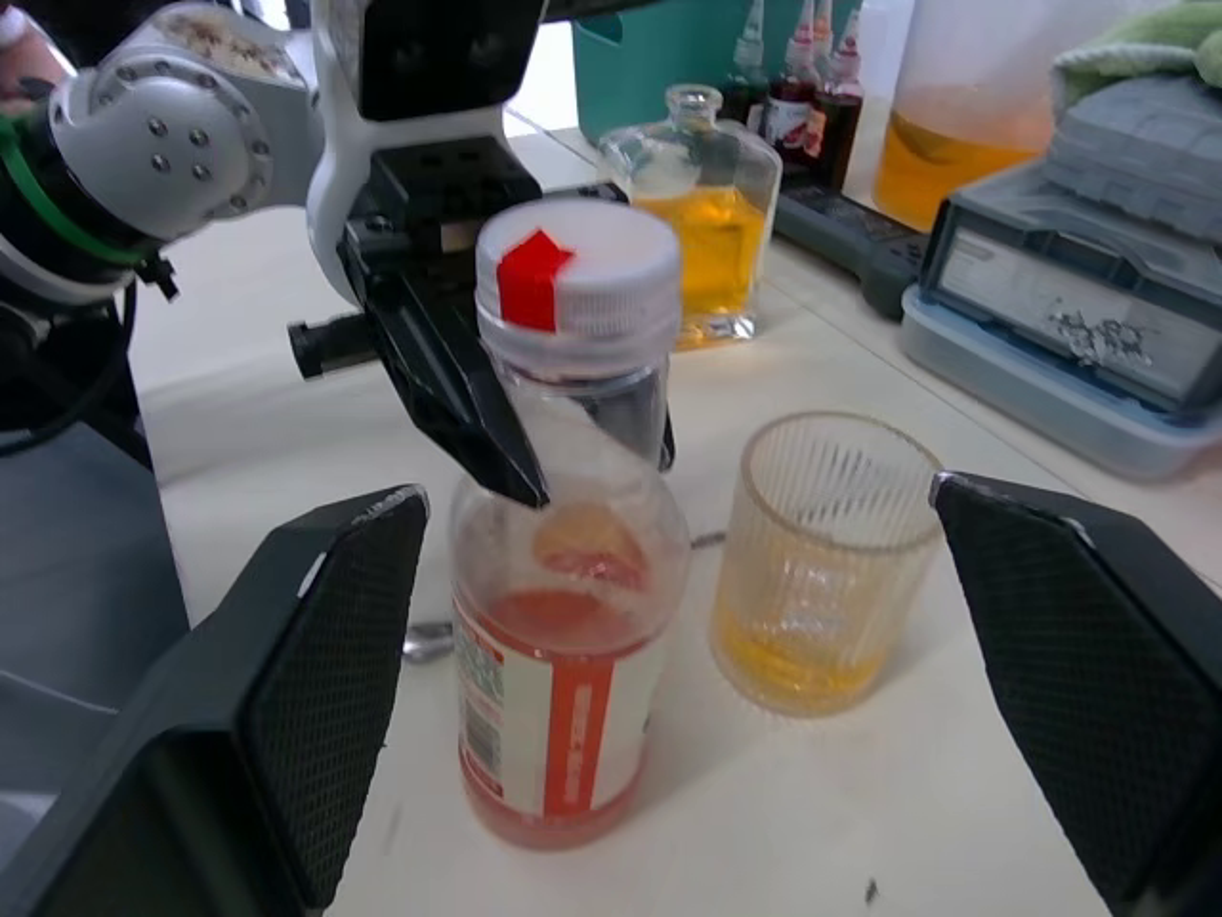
> Estimate the white cap at (575,272)'s real width, not how big it looks in the image. Answer in a sentence.
The white cap at (575,272) measures 3.6 cm across.
> Range to the black controller? Answer in a sentence.
The camera sees the black controller at a depth of 48.3 cm.
> For the white cap at (575,272) and the bottle at (745,94), whose distance to the camera is larger? Answer in a sentence.
Between the white cap at (575,272) and the bottle at (745,94), the greater distance from the camera belongs to the bottle.
